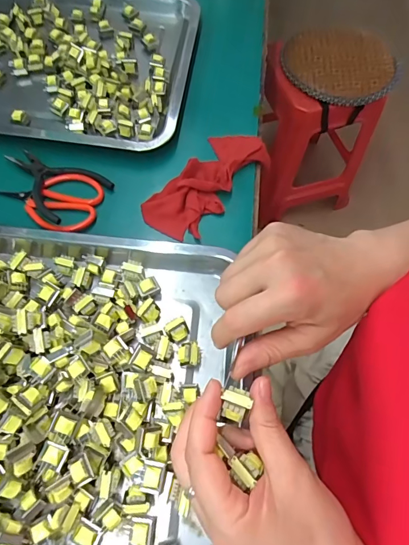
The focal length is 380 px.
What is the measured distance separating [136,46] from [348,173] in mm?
816

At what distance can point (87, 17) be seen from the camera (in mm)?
508

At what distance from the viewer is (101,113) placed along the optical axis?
17.09 inches

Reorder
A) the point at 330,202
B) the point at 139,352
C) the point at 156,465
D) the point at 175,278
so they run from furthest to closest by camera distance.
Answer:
the point at 330,202, the point at 175,278, the point at 139,352, the point at 156,465

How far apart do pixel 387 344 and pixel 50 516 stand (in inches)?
10.29

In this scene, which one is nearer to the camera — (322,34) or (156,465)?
(156,465)

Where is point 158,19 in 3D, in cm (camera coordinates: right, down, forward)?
(-6.8, -37.0, 53.4)

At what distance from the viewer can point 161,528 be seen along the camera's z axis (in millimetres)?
290

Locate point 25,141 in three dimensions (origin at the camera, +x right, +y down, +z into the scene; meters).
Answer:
(-0.203, -0.149, 0.413)

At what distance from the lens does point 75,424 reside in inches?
11.27

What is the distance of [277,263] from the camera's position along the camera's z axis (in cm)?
23.8

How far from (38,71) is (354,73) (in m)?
0.740

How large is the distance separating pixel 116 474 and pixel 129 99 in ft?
1.292

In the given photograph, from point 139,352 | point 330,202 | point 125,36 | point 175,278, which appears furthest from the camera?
point 330,202

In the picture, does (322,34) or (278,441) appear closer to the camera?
(278,441)

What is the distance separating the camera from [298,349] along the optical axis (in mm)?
248

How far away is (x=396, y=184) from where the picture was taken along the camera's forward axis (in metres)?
1.559

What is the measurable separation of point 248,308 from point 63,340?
16.8cm

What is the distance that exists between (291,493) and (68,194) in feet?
1.131

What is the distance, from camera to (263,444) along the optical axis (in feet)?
0.748

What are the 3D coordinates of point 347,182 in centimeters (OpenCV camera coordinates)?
(43.5, -27.7, 115.8)

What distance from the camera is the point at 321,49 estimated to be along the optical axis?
89.8 centimetres
